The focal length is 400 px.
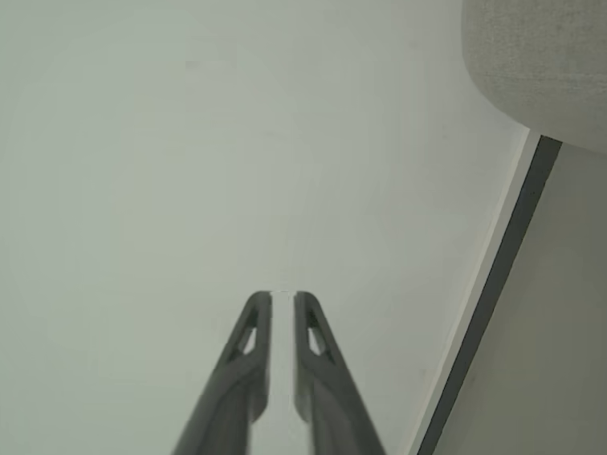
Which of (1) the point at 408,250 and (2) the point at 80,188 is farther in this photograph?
(1) the point at 408,250

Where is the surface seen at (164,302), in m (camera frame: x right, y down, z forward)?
(-0.254, 0.136, 0.693)

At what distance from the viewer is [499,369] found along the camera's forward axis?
73.8 cm

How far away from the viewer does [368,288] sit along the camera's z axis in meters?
0.731

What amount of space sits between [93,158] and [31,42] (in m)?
0.163

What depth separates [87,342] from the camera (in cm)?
70.4

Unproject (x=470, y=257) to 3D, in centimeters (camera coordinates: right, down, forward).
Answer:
(30.9, 5.5, 73.2)

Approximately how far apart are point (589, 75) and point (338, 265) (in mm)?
509

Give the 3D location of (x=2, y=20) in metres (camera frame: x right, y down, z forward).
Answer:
(-0.393, -0.271, 0.513)

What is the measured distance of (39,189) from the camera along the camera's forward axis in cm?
59.5

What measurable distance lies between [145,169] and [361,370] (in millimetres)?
570

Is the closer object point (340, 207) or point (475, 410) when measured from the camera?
point (340, 207)

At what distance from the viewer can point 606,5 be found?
203 millimetres

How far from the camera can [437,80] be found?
0.612 meters

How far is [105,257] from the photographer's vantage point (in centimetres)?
64.8

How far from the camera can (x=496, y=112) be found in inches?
25.28

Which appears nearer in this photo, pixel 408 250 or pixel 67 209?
pixel 67 209

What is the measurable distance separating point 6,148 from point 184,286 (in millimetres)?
337

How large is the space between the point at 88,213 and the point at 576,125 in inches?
24.86

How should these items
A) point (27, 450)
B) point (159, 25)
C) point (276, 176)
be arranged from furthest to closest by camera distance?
point (27, 450)
point (276, 176)
point (159, 25)

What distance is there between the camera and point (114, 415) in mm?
775

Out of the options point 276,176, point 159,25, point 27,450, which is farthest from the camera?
point 27,450

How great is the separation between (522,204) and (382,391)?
1.539 ft
